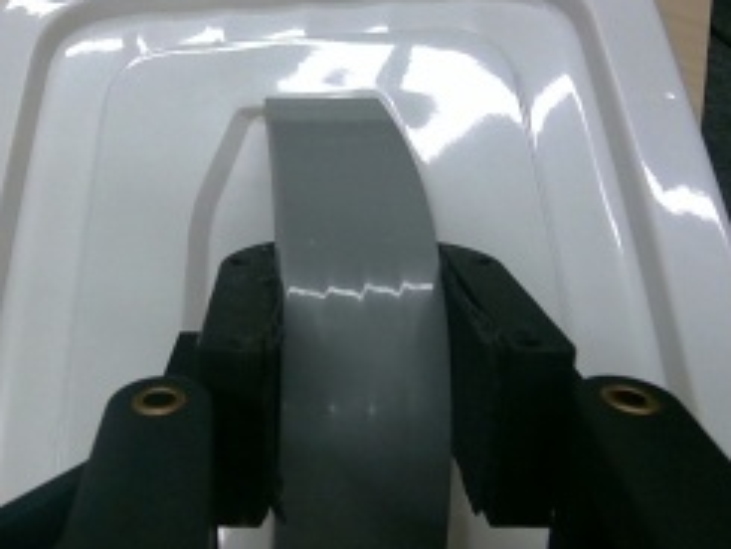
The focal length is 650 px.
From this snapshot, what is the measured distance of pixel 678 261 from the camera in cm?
16.9

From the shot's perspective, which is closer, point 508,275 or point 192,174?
point 508,275

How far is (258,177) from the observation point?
185 millimetres

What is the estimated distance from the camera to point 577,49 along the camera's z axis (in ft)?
0.66

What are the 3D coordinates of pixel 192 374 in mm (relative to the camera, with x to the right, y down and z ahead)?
(-22, 12, 79)

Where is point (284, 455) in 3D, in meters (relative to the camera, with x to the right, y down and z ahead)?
(-0.011, 0.024, 0.085)

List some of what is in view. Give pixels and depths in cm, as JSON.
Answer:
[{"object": "grey handle", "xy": [353, 284], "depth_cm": 9.0}]

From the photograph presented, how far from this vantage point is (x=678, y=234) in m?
0.17

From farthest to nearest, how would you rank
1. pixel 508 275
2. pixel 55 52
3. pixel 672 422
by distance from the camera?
pixel 55 52
pixel 508 275
pixel 672 422

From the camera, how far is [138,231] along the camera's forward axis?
0.18m

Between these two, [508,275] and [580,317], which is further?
[580,317]

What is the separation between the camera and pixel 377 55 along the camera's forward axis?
19.9 centimetres

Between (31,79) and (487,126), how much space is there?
13.6 cm

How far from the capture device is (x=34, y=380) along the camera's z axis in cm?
16.0

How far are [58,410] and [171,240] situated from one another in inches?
2.11

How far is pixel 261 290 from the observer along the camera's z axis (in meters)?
0.09

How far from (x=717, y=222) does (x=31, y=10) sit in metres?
0.20

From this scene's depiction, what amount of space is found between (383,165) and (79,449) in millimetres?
107
